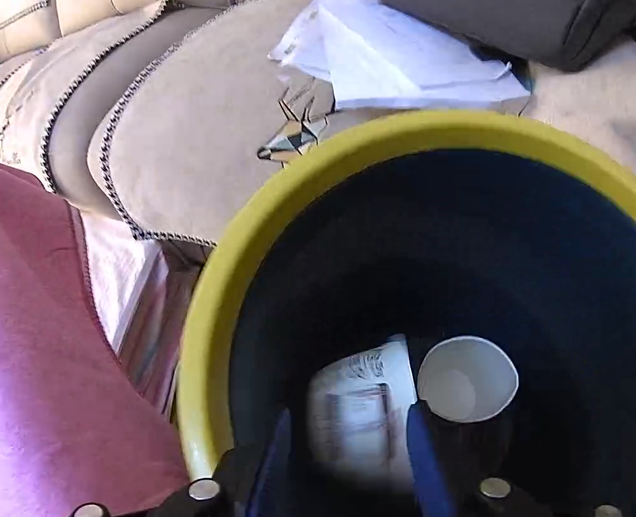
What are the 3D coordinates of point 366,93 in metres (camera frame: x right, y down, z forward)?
(0.043, -0.155, 0.342)

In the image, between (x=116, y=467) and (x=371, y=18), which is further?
(x=371, y=18)

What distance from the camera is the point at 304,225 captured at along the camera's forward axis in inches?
6.60

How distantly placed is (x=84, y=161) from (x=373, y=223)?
630mm

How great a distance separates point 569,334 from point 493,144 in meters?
0.12

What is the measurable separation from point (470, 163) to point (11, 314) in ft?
0.68

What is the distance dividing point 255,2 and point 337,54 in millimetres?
508

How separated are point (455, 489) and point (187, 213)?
53.4 centimetres

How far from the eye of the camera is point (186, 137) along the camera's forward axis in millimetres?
505

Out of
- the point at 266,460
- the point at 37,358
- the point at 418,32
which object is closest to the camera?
the point at 266,460

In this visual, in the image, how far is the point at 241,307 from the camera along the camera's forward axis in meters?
0.15

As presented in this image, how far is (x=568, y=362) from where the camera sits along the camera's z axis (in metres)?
0.19

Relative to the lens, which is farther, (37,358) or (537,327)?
(537,327)

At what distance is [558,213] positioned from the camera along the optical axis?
0.577 ft

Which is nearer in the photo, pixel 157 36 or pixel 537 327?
pixel 537 327

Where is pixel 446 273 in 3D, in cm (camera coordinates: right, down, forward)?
(7.5, 0.8, 22.0)

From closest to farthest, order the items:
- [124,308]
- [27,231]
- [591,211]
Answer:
[591,211] < [27,231] < [124,308]

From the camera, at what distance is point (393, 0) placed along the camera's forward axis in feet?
1.39

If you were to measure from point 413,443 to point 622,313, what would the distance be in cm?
14.8

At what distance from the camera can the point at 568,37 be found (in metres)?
0.29

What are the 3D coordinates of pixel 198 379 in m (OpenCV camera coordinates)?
(-0.041, 0.040, 0.124)

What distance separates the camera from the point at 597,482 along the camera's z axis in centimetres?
13.8

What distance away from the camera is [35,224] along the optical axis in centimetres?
20.0
